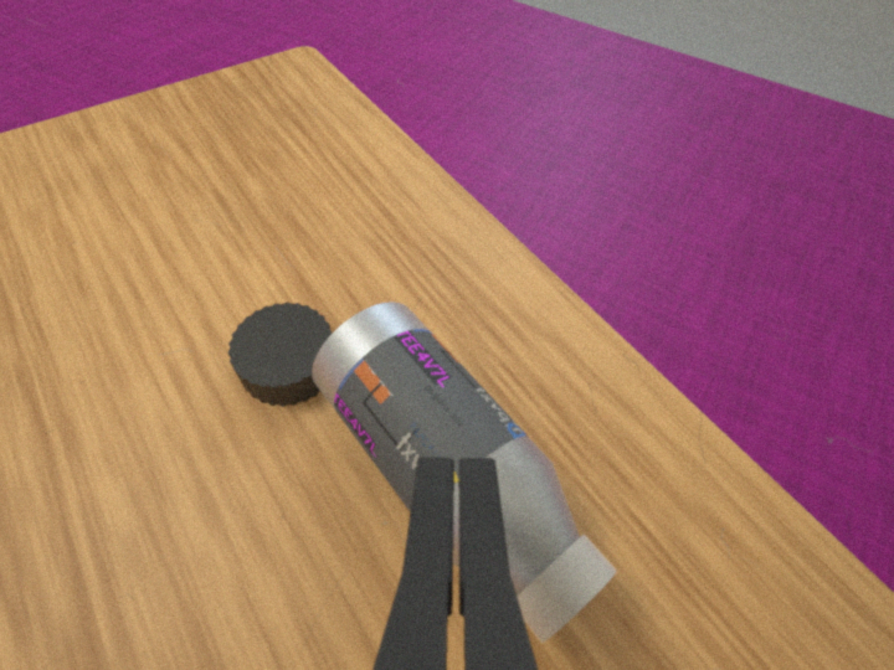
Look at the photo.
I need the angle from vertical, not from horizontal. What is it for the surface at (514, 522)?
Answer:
63°
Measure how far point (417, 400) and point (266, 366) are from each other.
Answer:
72mm
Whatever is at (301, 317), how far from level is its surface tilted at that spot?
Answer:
0°
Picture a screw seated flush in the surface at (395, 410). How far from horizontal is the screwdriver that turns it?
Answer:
61°
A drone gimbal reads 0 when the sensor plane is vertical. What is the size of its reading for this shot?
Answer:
55°
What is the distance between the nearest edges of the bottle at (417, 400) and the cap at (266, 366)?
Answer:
6mm
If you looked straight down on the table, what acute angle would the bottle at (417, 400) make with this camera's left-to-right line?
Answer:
52°
